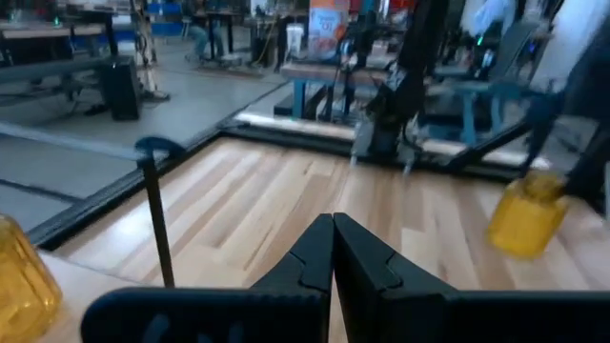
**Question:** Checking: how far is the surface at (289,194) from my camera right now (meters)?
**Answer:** 0.517 m

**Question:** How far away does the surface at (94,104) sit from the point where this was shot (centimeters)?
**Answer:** 350.2 cm

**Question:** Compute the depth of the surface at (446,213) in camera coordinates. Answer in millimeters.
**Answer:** 491 mm

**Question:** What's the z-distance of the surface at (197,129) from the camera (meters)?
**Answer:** 3.184 m

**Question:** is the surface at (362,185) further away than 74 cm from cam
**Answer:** No

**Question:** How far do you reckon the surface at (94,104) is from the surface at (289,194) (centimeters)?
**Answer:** 392.1 cm

